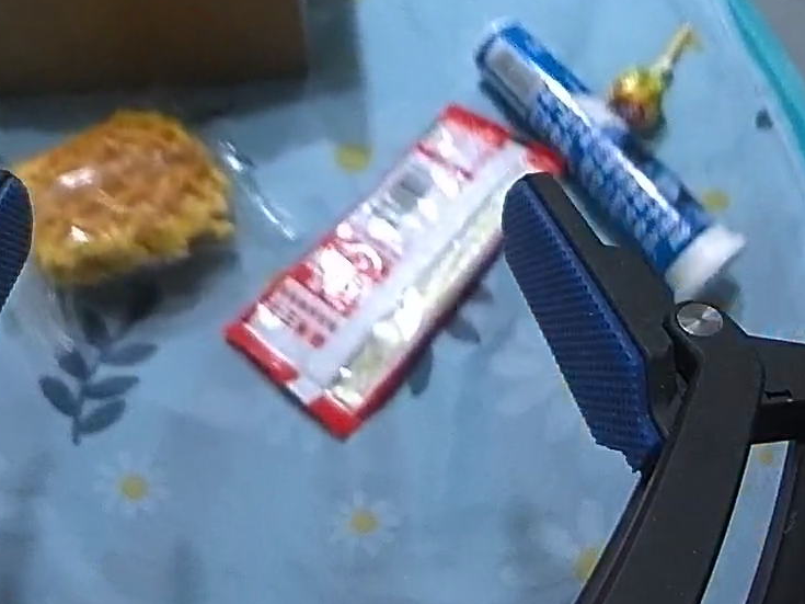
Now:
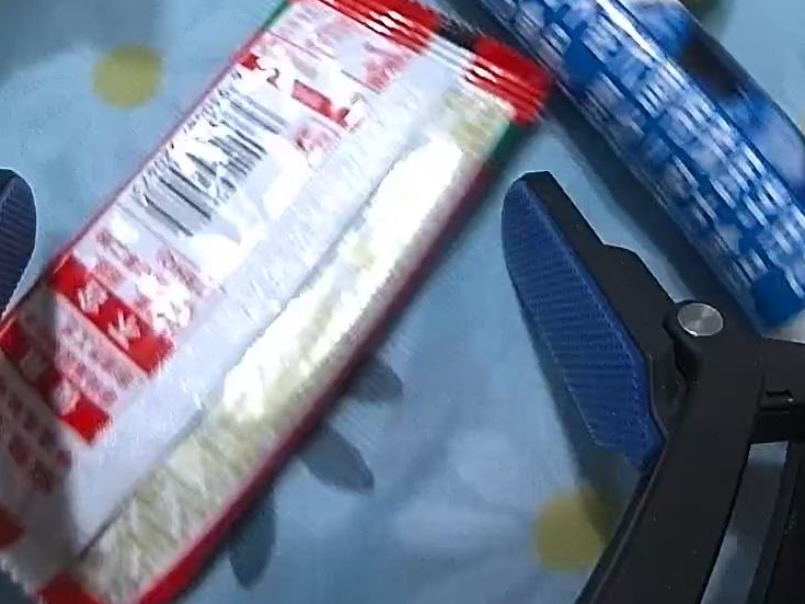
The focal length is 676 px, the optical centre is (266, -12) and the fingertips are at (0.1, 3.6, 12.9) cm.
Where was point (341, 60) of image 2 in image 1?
[464, 150]
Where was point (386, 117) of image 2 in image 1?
[486, 176]
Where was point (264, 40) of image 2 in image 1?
[425, 139]
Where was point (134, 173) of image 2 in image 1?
[362, 199]
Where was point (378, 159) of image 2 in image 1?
[483, 193]
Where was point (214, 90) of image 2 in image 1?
[401, 162]
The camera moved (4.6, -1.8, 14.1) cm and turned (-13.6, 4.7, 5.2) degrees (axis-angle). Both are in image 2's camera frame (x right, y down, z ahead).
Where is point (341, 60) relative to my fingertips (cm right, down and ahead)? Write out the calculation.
Match in image 1: (464, 150)
Lens distortion: too large to triangulate
Estimated depth ~ 13.0 cm
Right of the camera = (x - centre x) * depth / focal length = (341 - 266) * 13.0 / 676 = 1.4 cm
Down from the camera = (y - centre y) * depth / focal length = (60 - (-12)) * 13.0 / 676 = 1.4 cm
Offset = (right, down, depth) - fingertips = (1.4, 1.4, 13.0) - (0.1, 3.6, 12.9) = (1.3, -2.2, 0.1) cm
Between the fingers? no
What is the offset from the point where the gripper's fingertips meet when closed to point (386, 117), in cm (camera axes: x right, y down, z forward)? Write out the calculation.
Match in image 1: (486, 176)
Lens distortion: too large to triangulate
Estimated depth ~ 12.1 cm
Right of the camera = (x - centre x) * depth / focal length = (386 - 266) * 12.1 / 676 = 2.1 cm
Down from the camera = (y - centre y) * depth / focal length = (117 - (-12)) * 12.1 / 676 = 2.3 cm
Offset = (right, down, depth) - fingertips = (2.1, 2.3, 12.1) - (0.1, 3.6, 12.9) = (2.0, -1.3, -0.8) cm
Between the fingers? maybe
